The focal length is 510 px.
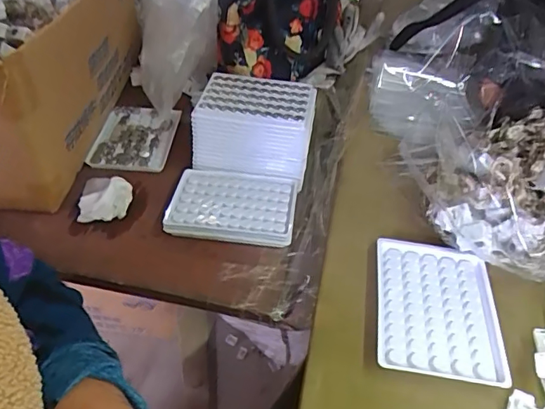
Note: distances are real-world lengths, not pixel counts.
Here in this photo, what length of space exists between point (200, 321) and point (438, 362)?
0.323m

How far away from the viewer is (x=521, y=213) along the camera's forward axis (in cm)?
42.4

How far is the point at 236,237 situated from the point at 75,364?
22.5 cm

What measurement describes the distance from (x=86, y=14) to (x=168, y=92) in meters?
0.128

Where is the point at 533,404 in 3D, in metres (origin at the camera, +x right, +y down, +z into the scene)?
(0.183, 0.140, 0.356)

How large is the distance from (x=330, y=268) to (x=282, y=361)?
812 mm

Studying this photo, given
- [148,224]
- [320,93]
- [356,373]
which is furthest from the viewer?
[320,93]

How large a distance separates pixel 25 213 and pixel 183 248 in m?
0.171

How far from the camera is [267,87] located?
0.589 m

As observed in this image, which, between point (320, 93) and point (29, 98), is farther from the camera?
point (320, 93)

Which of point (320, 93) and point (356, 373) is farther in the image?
point (320, 93)

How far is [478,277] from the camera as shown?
1.448ft

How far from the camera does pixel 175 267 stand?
494 millimetres

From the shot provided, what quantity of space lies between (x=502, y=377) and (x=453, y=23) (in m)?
0.549

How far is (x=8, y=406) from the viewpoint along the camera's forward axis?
0.254 meters

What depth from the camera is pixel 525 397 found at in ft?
1.174

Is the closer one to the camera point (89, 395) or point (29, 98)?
point (89, 395)

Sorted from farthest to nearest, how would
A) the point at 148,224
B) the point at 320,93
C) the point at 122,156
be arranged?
the point at 320,93, the point at 122,156, the point at 148,224

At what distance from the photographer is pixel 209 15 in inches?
25.63

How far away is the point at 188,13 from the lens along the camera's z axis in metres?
0.607

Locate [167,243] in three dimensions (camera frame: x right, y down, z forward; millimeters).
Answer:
(-106, 40, 516)

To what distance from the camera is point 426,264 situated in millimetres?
446

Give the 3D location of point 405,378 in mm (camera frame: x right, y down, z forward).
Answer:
(96, 126, 369)
